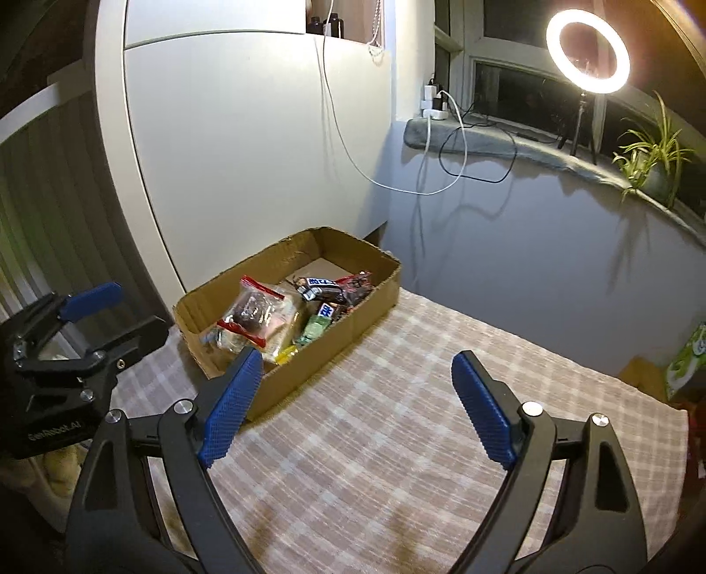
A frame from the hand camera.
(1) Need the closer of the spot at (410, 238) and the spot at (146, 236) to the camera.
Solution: The spot at (146, 236).
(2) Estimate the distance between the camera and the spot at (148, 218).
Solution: 263 mm.
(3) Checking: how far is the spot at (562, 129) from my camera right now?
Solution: 588 mm.
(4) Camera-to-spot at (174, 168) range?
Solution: 272 mm.
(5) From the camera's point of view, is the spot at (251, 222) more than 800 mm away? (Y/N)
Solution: N.
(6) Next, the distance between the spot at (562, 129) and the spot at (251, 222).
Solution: 946 mm.
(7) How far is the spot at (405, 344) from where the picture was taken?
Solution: 315 mm.
